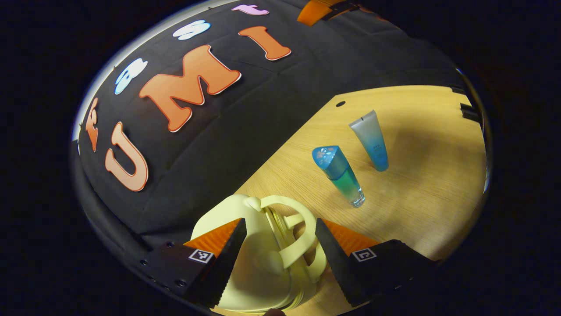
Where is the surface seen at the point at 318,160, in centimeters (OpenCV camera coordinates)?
(4.0, 0.0, 14.4)

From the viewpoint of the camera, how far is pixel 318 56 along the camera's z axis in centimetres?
55.8

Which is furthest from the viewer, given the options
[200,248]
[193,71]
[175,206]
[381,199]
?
[175,206]

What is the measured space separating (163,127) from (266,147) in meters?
0.493

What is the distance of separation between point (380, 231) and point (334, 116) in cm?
54.7

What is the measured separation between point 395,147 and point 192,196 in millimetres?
814

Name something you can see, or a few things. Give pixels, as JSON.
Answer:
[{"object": "table", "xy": [420, 192]}]

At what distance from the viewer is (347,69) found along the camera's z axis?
1.674 feet

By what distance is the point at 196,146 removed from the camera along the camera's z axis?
516mm

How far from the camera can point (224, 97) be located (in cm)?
49.4

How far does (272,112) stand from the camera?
2.025 feet

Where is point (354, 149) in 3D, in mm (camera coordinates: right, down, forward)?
(206, -36, 350)

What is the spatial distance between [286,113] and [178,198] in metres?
0.721

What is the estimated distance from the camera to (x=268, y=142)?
0.662 meters

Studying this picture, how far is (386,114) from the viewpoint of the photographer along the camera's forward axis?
344 millimetres

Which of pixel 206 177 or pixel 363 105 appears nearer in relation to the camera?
pixel 363 105

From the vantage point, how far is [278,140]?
682 mm

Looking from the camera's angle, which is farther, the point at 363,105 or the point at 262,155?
the point at 262,155
